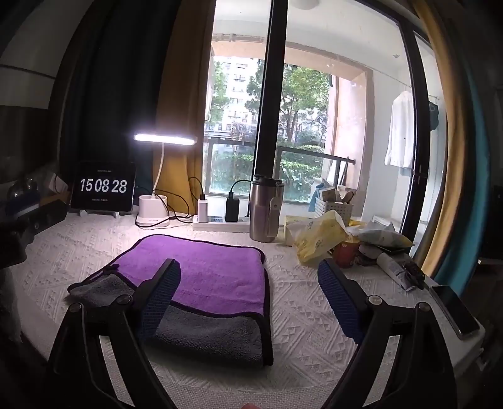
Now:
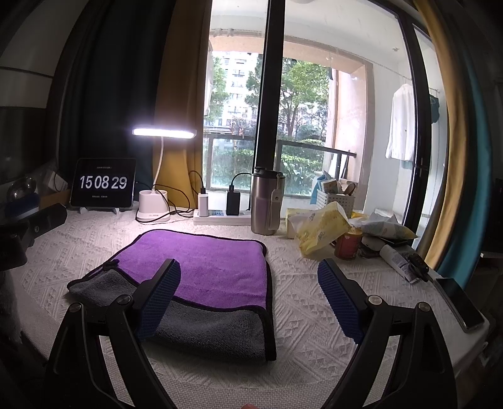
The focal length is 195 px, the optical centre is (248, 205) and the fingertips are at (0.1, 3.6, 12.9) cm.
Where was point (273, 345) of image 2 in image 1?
[271, 351]
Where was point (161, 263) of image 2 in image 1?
[161, 264]
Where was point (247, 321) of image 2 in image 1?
[245, 326]
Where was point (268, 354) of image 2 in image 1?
[266, 359]
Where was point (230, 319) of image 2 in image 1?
[229, 324]
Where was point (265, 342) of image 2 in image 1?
[263, 347]
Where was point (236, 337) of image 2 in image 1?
[235, 342]
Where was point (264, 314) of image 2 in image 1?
[262, 320]
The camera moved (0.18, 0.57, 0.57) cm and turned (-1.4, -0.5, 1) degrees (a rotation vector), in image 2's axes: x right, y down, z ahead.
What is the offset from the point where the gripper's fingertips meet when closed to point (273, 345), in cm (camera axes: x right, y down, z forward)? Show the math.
Match in image 1: (271, 351)
Lens distortion: too large to triangulate
Estimated depth ≈ 15.5 cm
Right of the camera ≈ 2.5 cm
Down from the camera ≈ 13.9 cm
From the fingertips = (right, down, depth) - fingertips = (2.5, 13.9, 15.5) - (0.1, 3.6, 12.9) = (2.4, 10.3, 2.6) cm
Between the fingers? no
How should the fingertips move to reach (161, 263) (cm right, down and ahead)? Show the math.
Match in image 1: (161, 264)
Lens distortion: too large to triangulate
Estimated depth ≈ 31.0 cm
Right of the camera ≈ -15.5 cm
Down from the camera ≈ 10.3 cm
From the fingertips = (right, down, depth) - fingertips = (-15.5, 10.3, 31.0) - (0.1, 3.6, 12.9) = (-15.6, 6.7, 18.1) cm
Between the fingers? no
